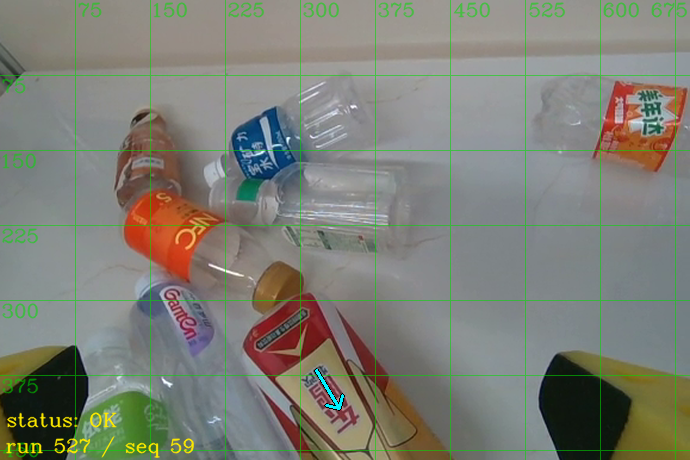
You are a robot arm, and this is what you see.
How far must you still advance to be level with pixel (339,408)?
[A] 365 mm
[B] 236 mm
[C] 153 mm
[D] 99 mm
D
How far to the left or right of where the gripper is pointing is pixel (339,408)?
right by 15 mm
